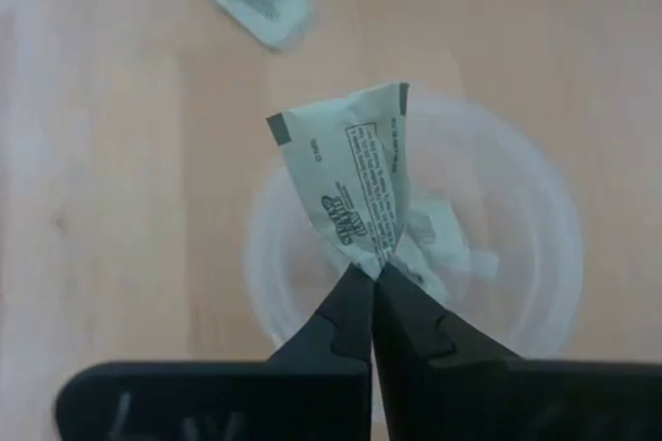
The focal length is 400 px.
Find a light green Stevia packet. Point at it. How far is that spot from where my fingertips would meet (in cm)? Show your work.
Where the fingertips would meet: at (365, 287), depth ~ 10.9 cm
Light green Stevia packet: at (337, 135), depth ~ 9.2 cm
Ahead = object depth - fingertip depth = 9.2 - 10.9 = -1.7 cm
Right of the fingertips ~ -0.8 cm
Down from the fingertips ~ -3.8 cm
Straight-line distance = sqrt(ahead**2 + right**2 + down**2) = sqrt((-1.7)**2 + (-0.8)**2 + (-3.8)**2) = 4.2 cm
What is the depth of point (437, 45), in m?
0.195
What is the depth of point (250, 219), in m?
0.184
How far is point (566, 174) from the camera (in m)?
0.177
